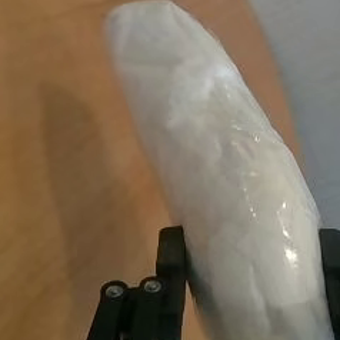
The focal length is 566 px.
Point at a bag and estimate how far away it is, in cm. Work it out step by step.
Location: (215, 170)
Opposite edges: (168, 205), (296, 160)
Size in the image = sqrt((296 - 168)^2 + (205 - 160)^2) = 136 px
Physical size ≈ 4.2 cm
Distance from the camera = focal length * physical size / size in the image = 566 * 4.2 / 136 = 17.5 cm
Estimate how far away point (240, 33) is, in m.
0.471
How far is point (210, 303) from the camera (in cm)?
15.3
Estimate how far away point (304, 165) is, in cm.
52.0
